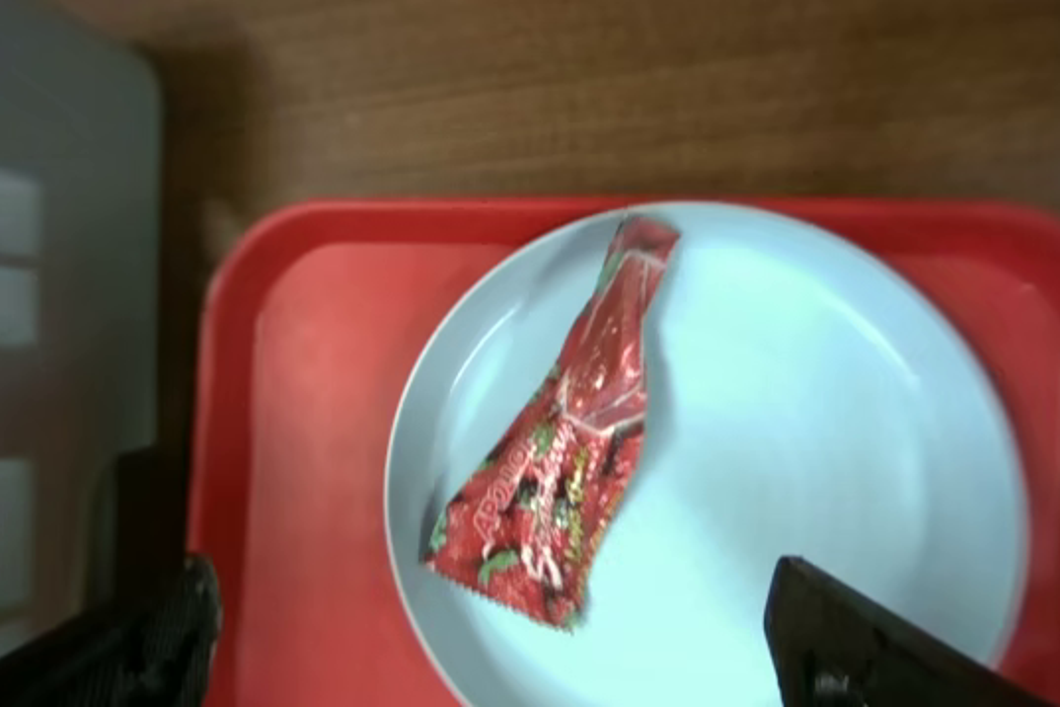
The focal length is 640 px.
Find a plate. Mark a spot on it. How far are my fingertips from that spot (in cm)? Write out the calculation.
Where the fingertips would meet: at (489, 585), depth ≈ 9.5 cm
Plate: at (828, 451), depth ≈ 19.8 cm
Forward = object depth − fingertip depth = 19.8 − 9.5 = 10.3 cm
Right of the fingertips ≈ 10.5 cm
Down from the fingertips ≈ -0.3 cm
Distance = √(forward² + right² + down²) = √(10.3² + 10.5² + (-0.3)²) = 14.7 cm
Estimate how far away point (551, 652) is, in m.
0.215
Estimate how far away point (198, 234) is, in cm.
26.0
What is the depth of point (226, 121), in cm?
26.0
